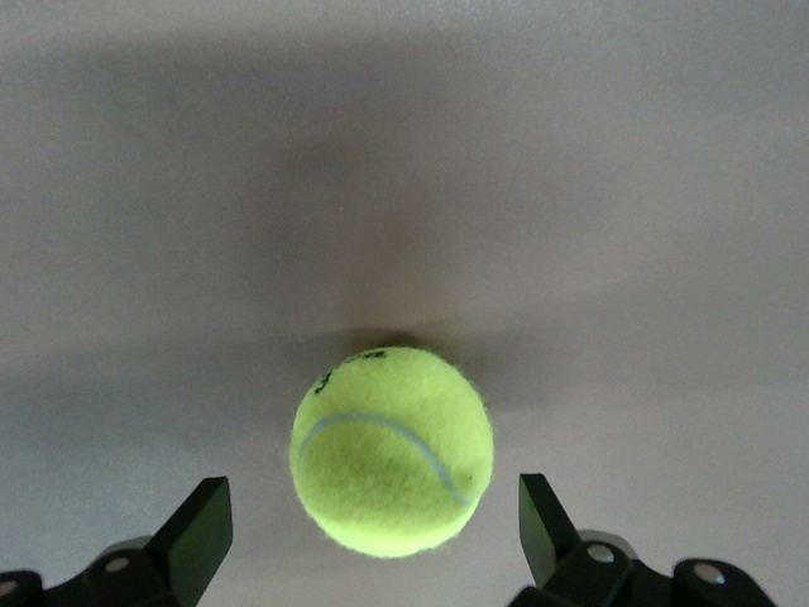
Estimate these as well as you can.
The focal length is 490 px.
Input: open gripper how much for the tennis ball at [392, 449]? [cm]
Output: It measures about 6.8 cm.
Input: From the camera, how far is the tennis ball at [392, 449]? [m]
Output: I'd say 0.148 m.
